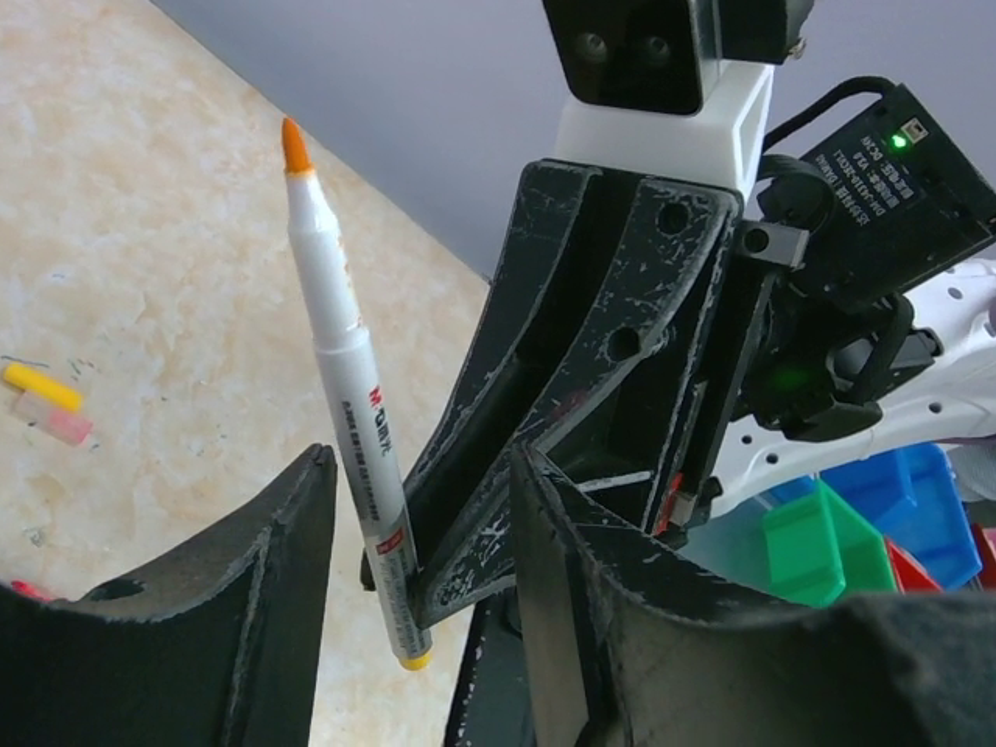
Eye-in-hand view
To grab the pink pen cap at (45, 416), should the gripper head left or right in the camera's view?
[a] left
[b] right
=> [a]
Would a rule saying the gripper must be to the left of the pink pen cap at (45, 416), in the camera's view, be satisfied?
[a] yes
[b] no
=> [b]
